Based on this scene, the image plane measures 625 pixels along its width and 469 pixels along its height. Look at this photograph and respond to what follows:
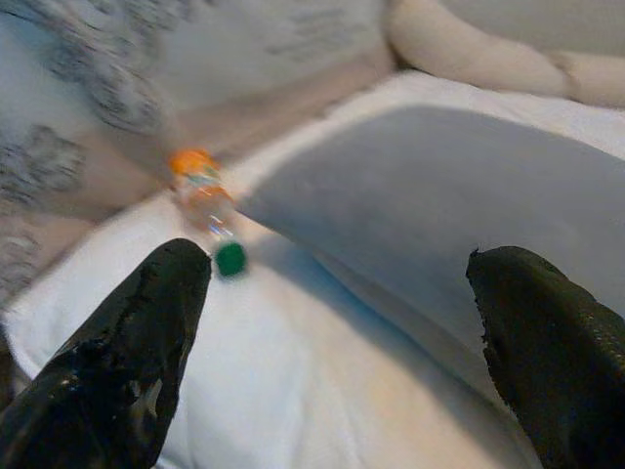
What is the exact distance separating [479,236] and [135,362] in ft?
0.670

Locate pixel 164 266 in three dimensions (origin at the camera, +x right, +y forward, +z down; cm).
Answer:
(-3.1, 8.2, 0.7)

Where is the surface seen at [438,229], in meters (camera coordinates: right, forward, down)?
(0.075, 0.237, -0.002)

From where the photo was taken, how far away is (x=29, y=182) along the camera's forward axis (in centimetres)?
38.5

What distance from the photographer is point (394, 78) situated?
967mm

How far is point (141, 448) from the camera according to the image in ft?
0.214

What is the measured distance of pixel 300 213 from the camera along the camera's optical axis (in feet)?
0.988

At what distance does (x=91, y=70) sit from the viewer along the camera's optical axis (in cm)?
40.4

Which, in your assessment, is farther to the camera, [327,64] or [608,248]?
[327,64]

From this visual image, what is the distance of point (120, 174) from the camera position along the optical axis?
471 millimetres

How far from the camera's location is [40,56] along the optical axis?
1.213 ft

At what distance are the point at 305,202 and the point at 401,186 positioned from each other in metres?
0.074

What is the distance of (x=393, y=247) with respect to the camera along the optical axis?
9.79 inches

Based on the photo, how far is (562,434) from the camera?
0.225 ft

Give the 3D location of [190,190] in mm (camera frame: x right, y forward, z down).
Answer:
(-128, 419, -45)

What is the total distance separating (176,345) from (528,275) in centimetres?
7.1

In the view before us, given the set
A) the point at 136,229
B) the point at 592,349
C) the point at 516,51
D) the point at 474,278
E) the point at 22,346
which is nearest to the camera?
the point at 592,349

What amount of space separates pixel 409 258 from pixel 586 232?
0.095 m

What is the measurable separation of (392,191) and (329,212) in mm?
46

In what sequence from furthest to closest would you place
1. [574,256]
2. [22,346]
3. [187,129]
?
[187,129] → [22,346] → [574,256]

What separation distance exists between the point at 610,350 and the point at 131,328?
0.244ft

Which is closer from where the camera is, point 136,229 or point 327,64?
point 136,229

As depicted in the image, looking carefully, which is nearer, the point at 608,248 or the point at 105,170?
the point at 608,248
